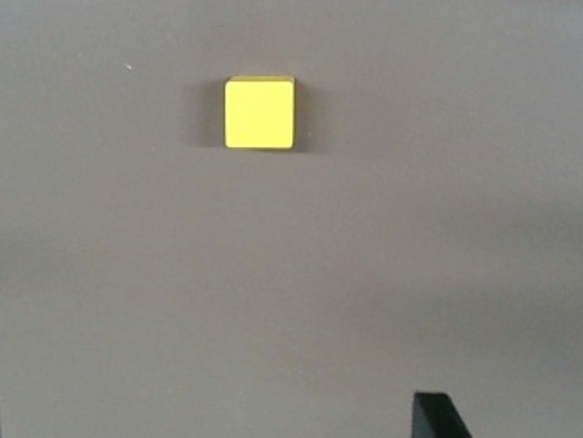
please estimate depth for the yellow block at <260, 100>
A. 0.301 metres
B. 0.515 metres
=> B. 0.515 metres
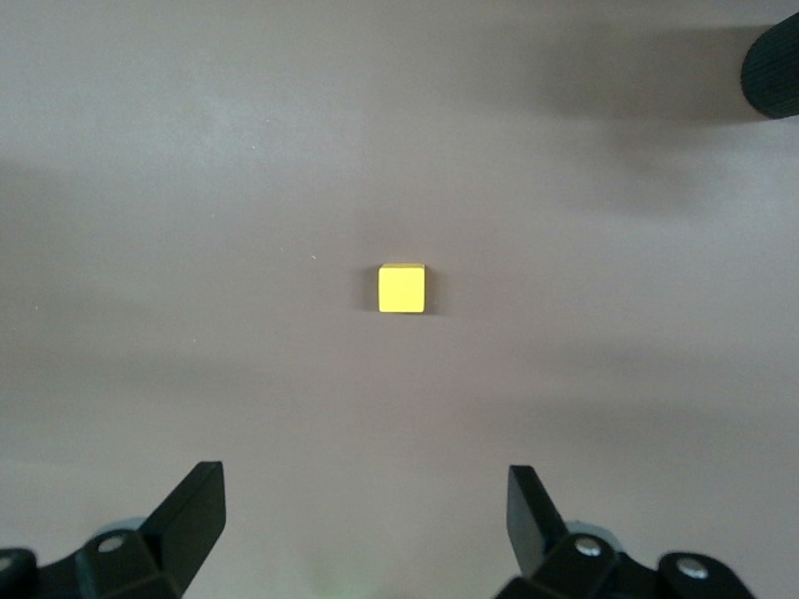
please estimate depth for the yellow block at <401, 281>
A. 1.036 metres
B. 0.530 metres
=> B. 0.530 metres
